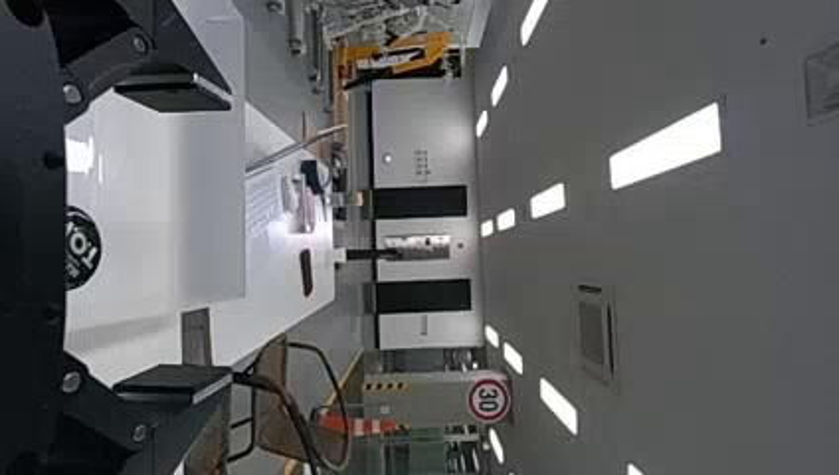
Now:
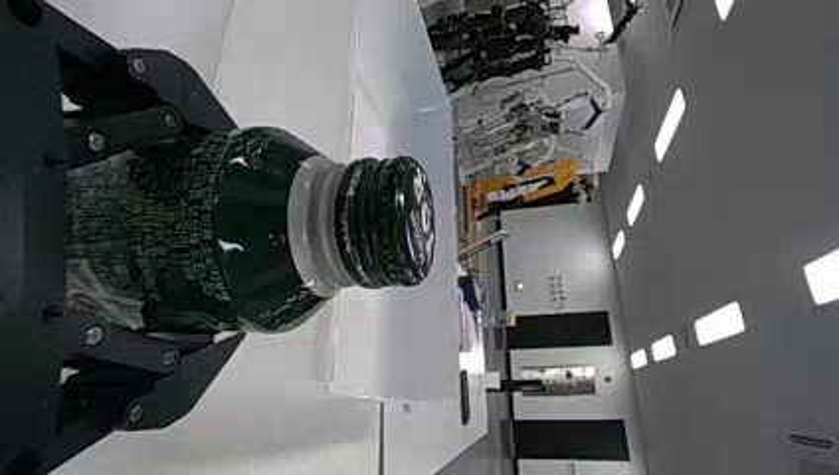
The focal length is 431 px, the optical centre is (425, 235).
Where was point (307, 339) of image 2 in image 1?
hidden
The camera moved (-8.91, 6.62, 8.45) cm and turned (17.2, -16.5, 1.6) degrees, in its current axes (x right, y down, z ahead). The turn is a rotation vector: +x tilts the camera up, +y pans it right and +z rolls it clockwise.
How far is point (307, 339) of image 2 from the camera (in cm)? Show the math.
In image 1: hidden, so can't triangulate
Depth ≈ 31.1 cm
